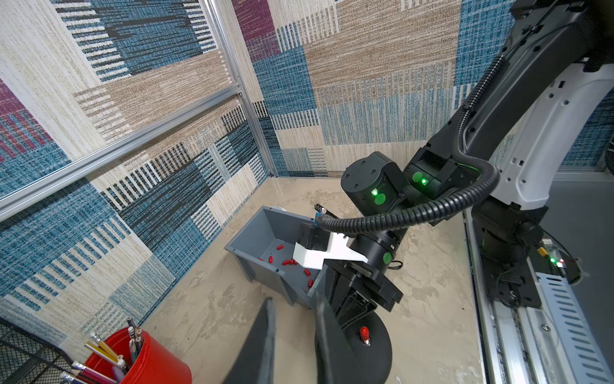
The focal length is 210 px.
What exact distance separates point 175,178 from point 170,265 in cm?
24.7

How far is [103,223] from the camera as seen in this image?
515 millimetres

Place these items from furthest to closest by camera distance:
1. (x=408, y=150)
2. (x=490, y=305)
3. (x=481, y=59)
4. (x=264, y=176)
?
(x=264, y=176)
(x=408, y=150)
(x=481, y=59)
(x=490, y=305)

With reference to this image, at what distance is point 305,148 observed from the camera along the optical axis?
0.89 meters

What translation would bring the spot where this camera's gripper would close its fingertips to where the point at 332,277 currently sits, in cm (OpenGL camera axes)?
(4.9, -7.0, -20.7)

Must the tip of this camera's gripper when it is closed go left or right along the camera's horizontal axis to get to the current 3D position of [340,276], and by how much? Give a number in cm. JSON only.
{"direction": "right", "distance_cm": 5.8}

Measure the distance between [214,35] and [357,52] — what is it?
0.50 metres

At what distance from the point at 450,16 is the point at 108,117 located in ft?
2.69

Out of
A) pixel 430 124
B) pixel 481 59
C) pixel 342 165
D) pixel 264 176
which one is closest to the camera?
pixel 481 59

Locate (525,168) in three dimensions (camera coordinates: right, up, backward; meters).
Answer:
(0.344, 0.025, -0.323)

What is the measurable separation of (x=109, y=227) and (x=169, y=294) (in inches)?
9.19

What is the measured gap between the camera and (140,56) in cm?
56.0

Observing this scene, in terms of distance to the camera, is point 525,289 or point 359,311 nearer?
point 359,311

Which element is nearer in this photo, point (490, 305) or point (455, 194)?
point (455, 194)

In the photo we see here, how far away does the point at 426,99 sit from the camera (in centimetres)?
59.9

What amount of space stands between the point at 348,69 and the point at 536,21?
444 mm

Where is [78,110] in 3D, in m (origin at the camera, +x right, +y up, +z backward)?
(-0.471, 0.153, -0.462)

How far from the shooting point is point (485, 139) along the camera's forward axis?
264mm

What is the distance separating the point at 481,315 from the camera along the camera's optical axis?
1.237 ft

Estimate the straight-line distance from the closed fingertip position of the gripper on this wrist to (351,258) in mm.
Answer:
192

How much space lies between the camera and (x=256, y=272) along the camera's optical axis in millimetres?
530

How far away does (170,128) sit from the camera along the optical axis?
0.64m

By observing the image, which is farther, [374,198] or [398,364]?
[398,364]

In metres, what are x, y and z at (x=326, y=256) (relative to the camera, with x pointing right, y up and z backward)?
(0.035, -0.079, -0.260)

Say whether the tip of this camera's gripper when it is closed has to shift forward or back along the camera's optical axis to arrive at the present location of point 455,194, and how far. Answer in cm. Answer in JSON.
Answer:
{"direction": "forward", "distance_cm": 4.9}

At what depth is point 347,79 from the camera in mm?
662

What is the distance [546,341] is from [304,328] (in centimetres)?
38.3
